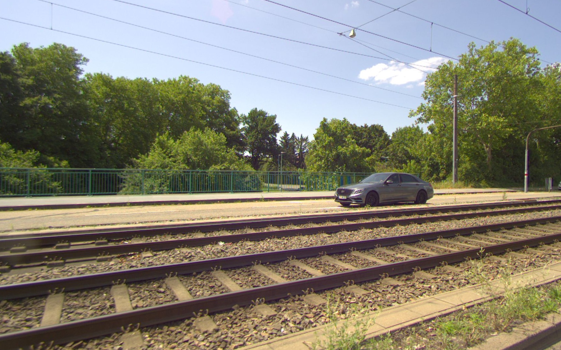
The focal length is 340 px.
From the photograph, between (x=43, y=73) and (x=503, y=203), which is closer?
(x=503, y=203)

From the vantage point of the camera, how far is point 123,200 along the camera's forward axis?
14.9 meters

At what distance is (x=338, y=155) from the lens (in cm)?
2700

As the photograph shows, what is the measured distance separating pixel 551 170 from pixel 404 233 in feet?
157

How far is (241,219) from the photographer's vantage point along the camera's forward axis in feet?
28.9

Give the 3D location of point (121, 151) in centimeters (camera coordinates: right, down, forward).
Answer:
(-2585, -367, 5664)

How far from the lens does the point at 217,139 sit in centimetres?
4580

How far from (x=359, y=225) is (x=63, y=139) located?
46.0 m

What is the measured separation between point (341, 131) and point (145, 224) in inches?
879

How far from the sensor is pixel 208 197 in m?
16.7

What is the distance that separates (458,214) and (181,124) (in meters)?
67.6

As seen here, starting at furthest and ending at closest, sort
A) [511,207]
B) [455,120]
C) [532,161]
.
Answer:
[532,161], [455,120], [511,207]

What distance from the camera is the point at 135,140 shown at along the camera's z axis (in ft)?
187

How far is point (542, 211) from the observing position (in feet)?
39.6

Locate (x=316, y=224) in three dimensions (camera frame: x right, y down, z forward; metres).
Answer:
(0.88, 1.15, 8.14)

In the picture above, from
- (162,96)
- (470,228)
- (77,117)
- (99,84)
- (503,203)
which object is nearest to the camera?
(470,228)

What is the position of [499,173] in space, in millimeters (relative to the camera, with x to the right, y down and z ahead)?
(24351, -124, 36063)

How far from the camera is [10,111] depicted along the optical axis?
40944mm

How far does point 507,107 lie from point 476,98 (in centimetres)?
721

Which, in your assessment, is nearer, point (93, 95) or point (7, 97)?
point (7, 97)

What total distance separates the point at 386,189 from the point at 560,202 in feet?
26.4

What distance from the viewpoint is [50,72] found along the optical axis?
47.5 metres

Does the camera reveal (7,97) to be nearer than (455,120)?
No
